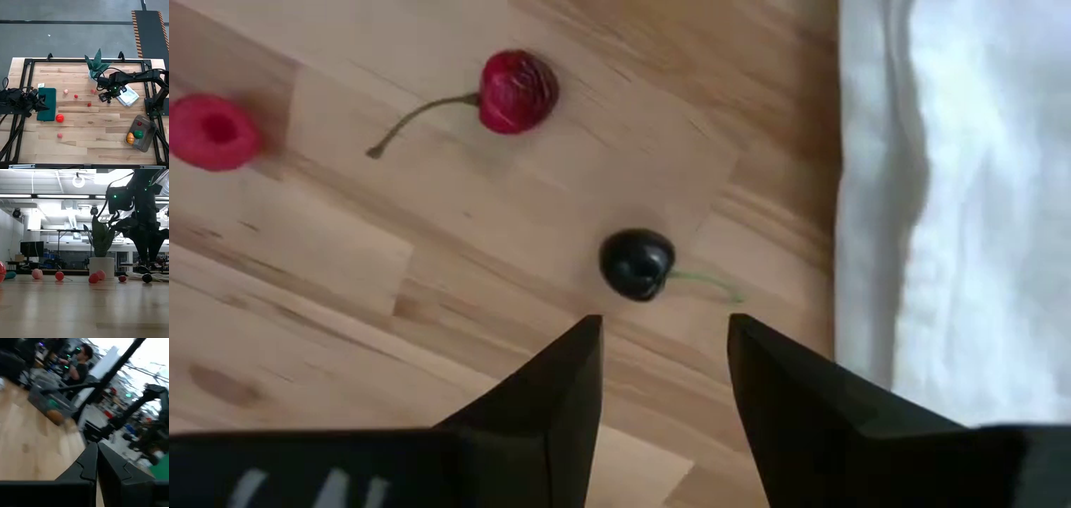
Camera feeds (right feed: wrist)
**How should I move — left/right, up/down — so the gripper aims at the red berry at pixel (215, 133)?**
13.5 centimeters to the left / 4.2 centimeters up

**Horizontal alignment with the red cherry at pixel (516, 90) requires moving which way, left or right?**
Left

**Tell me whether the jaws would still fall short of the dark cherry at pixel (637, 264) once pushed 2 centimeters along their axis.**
Yes

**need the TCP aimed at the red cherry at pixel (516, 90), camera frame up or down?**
Up

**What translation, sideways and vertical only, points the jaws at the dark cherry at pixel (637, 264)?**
0.8 centimeters to the left / 0.2 centimeters up

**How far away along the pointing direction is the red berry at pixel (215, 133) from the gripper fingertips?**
4.4 centimeters

